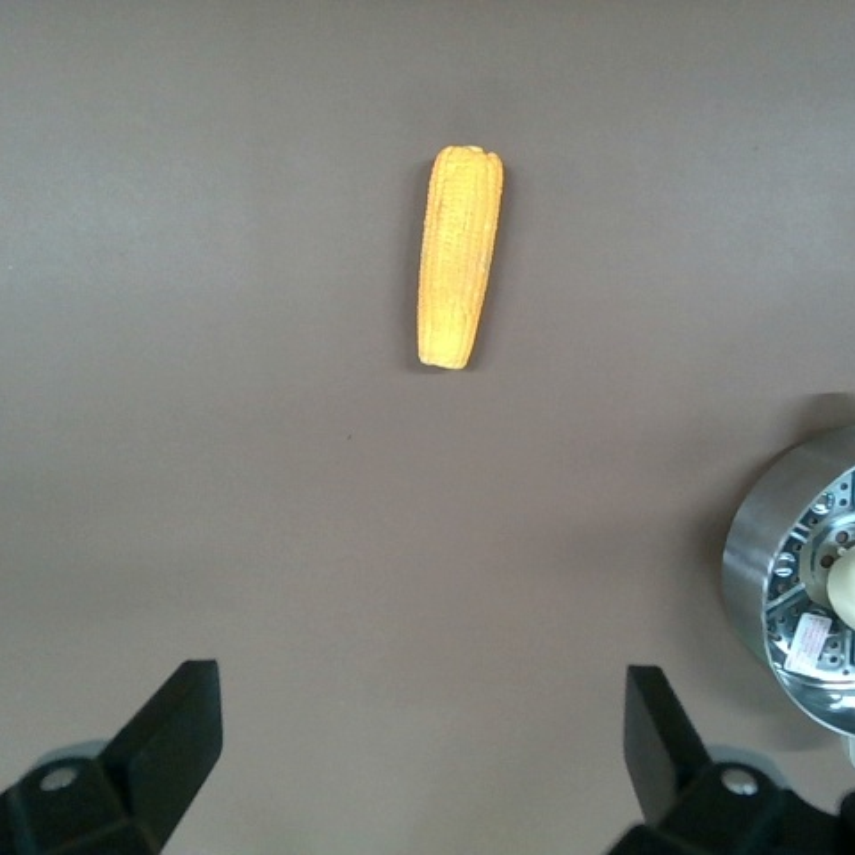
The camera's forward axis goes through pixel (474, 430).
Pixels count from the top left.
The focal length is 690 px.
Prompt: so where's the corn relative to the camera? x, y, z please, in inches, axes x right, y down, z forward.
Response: (-0.3, -6.3, 18.5)

